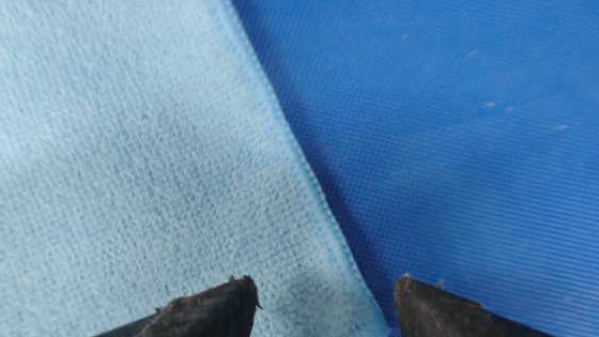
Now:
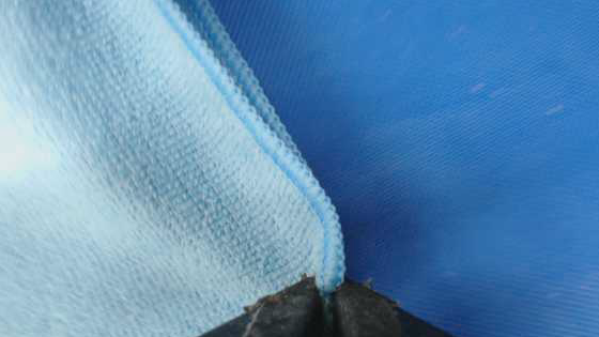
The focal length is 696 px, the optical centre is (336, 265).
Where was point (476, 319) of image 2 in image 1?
out of view
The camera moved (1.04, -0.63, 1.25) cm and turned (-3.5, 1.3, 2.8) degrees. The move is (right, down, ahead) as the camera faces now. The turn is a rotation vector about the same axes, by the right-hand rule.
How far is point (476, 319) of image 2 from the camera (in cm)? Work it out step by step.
In image 1: out of view, so can't triangulate
Estimated depth ≈ 17.7 cm
